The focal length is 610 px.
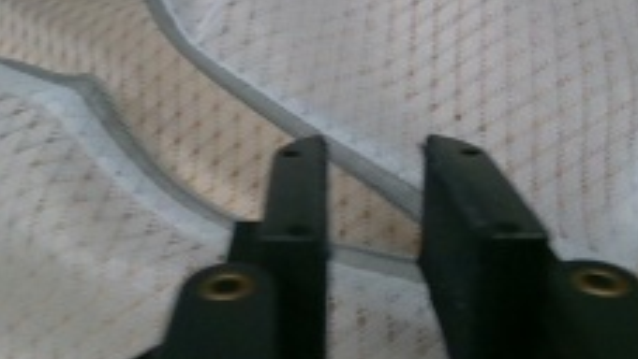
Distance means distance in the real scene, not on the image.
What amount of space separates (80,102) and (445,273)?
11.9 cm

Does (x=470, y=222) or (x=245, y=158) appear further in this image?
(x=245, y=158)

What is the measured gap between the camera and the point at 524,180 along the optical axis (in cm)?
15.2

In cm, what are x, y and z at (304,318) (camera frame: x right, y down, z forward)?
(-0.2, 1.7, 7.8)

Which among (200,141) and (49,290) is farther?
(200,141)

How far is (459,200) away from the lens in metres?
0.083

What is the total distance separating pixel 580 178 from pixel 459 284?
84 millimetres

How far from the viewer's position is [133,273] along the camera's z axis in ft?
0.464

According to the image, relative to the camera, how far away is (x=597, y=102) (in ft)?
0.517

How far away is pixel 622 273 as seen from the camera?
0.072 m

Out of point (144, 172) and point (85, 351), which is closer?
point (85, 351)

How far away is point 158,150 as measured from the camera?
0.565ft

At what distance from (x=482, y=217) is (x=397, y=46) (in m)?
0.106

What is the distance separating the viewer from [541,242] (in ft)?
0.245

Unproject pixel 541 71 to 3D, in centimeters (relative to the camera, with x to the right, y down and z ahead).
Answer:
(6.0, -2.9, 16.3)

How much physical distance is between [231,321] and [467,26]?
13.5 centimetres

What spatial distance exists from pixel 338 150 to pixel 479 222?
86 millimetres

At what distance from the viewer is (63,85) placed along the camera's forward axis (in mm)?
172

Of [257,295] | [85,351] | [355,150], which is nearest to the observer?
[257,295]

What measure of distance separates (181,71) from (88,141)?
3.5cm

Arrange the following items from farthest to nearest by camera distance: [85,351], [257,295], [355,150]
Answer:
1. [355,150]
2. [85,351]
3. [257,295]

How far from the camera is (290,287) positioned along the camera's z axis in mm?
77

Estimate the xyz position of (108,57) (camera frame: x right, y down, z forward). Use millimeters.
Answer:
(-65, -38, 188)
